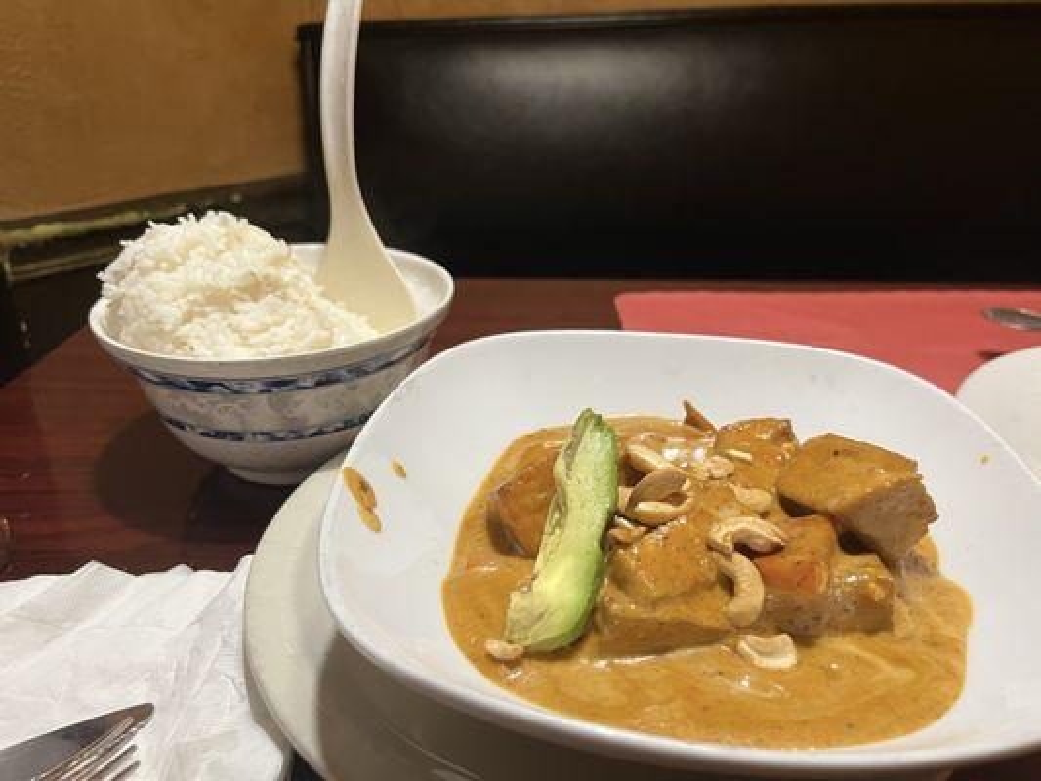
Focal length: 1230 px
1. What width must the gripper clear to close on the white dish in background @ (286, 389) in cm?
Approx. 10.0 cm
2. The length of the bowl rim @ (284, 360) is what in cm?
Approx. 10.9 cm
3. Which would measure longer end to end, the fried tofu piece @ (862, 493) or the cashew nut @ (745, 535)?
The fried tofu piece
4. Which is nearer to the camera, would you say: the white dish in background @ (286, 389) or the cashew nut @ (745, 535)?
The cashew nut
